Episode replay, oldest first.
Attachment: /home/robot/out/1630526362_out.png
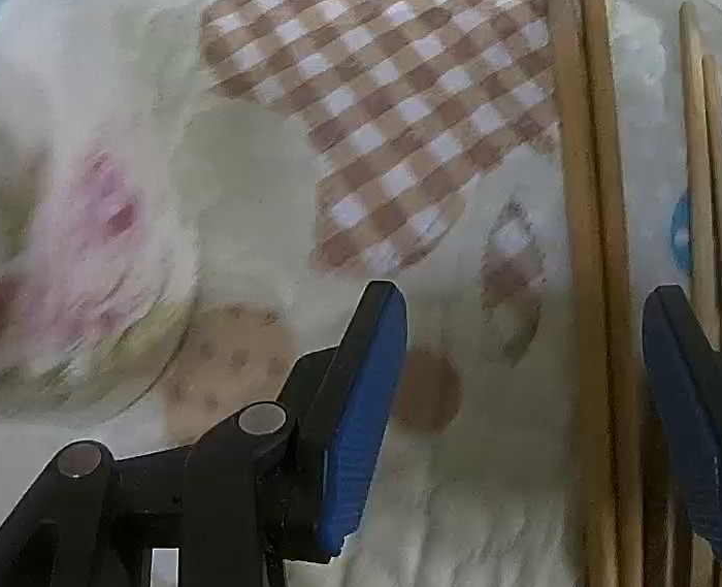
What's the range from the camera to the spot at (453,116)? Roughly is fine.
18 centimeters

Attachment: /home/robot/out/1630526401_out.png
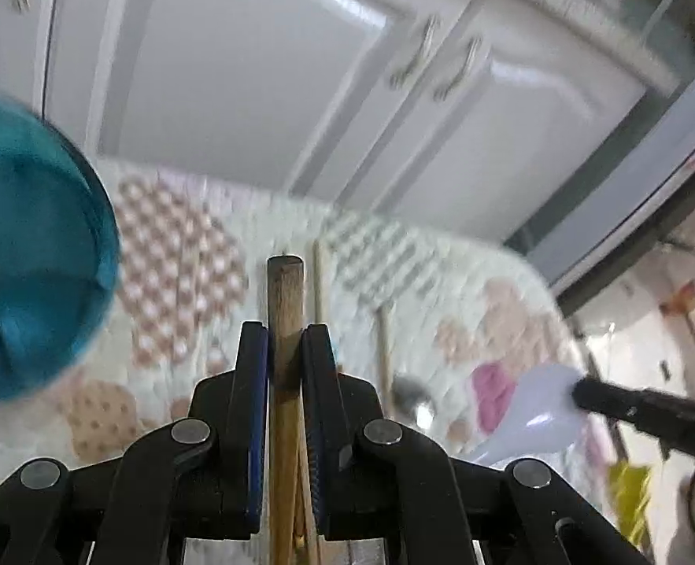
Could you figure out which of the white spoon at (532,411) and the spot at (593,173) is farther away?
The spot at (593,173)

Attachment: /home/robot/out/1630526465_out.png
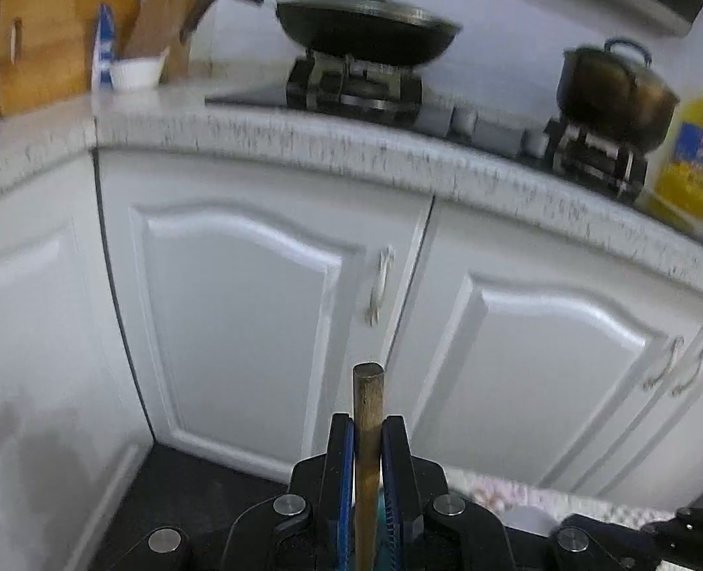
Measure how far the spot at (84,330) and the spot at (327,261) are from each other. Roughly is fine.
39 centimeters

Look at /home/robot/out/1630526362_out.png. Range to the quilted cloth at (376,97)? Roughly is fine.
18 centimeters

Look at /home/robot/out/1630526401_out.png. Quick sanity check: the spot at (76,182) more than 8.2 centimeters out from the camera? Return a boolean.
True

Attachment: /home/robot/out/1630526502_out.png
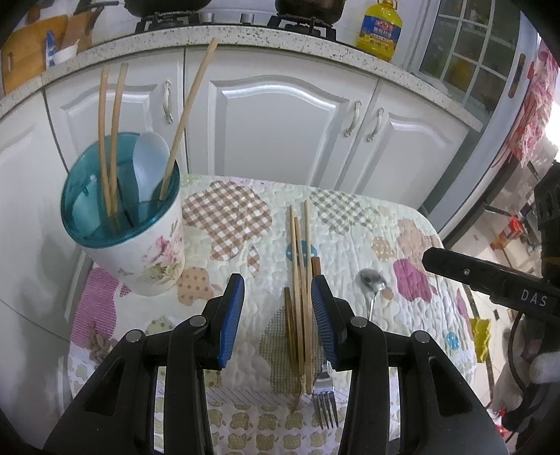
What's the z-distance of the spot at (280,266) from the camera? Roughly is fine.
27 centimeters

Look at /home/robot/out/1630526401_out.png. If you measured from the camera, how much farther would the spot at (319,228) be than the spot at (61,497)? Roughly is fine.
34 centimeters

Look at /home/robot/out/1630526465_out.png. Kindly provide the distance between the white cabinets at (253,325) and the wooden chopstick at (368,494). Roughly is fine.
47 centimeters

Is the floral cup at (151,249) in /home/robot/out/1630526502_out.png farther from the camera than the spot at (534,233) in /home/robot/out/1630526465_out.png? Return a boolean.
False

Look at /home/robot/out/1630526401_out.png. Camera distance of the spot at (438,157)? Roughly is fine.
72 centimeters

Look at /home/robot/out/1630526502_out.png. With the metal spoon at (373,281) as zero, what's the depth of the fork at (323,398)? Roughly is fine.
-11 centimeters

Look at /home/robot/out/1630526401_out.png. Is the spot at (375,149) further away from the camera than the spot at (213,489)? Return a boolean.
True

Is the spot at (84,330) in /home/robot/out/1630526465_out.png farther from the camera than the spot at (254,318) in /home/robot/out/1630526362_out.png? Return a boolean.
True

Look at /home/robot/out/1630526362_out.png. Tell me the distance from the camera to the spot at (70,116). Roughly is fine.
9 centimeters

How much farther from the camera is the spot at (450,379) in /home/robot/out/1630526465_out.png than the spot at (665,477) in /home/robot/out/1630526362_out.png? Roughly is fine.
41 centimeters

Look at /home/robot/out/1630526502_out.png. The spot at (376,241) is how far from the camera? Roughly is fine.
33 centimeters

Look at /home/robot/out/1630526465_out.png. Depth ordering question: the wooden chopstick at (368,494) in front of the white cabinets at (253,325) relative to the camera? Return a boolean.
True

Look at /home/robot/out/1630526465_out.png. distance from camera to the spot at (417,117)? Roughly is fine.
54 centimeters

